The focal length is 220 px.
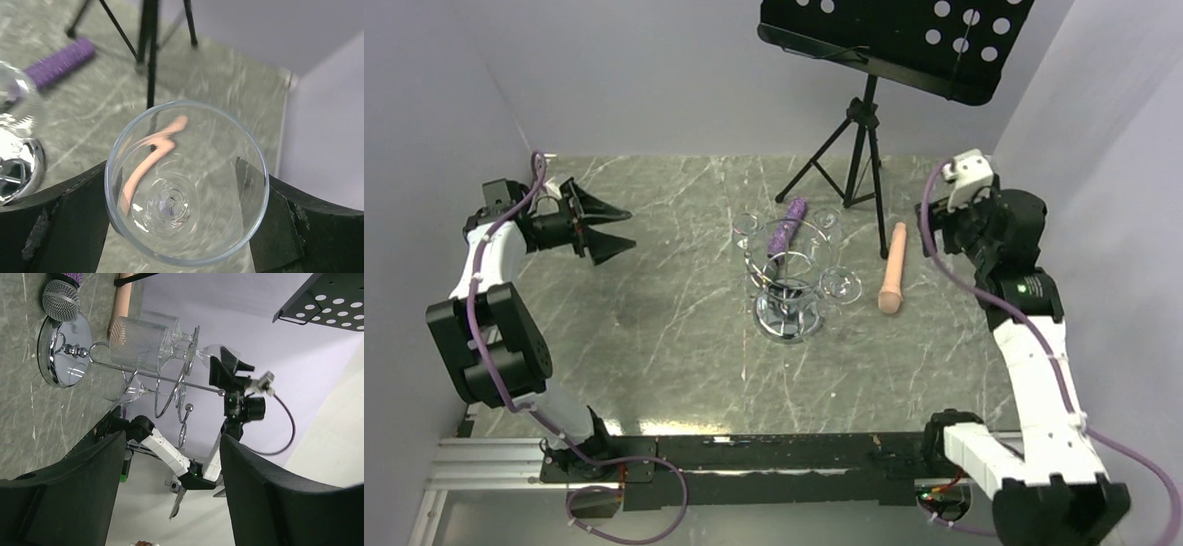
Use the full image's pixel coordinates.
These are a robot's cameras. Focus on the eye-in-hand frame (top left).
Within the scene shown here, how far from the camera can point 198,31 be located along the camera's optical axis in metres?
0.570

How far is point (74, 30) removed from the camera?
0.457m

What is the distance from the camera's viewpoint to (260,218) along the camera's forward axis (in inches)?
3.77

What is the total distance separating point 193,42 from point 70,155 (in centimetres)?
37.2

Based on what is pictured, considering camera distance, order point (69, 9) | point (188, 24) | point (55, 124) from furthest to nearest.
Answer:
point (69, 9) → point (188, 24) → point (55, 124)

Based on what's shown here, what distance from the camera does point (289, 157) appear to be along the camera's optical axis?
1.741 feet

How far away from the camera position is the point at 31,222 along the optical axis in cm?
6.3

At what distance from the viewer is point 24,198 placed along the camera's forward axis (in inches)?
3.23

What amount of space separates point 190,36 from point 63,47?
0.966ft

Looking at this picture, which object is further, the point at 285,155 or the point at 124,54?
the point at 285,155

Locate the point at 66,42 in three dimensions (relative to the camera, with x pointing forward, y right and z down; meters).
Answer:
(0.470, -0.254, -0.195)

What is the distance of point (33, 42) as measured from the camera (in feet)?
1.478

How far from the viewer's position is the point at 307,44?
1.700 feet

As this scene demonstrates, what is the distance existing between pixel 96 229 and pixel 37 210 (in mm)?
46

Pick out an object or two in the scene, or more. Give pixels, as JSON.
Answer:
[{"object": "wine glass", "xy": [170, 137]}]

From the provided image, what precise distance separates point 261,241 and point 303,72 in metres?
0.606

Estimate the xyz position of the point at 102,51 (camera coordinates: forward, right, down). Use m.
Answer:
(0.486, -0.184, -0.184)

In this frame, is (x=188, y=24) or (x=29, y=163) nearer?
(x=29, y=163)
